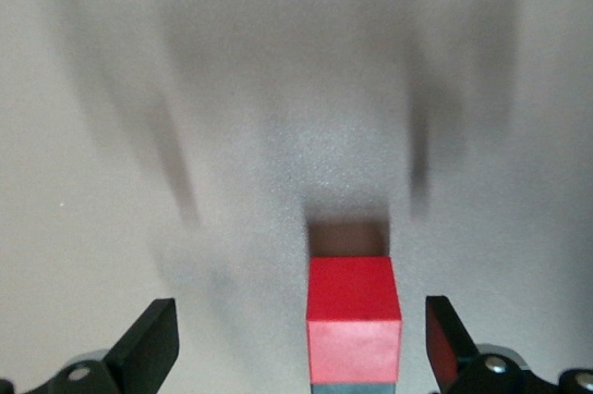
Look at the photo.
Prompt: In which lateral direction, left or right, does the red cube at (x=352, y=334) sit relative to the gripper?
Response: right

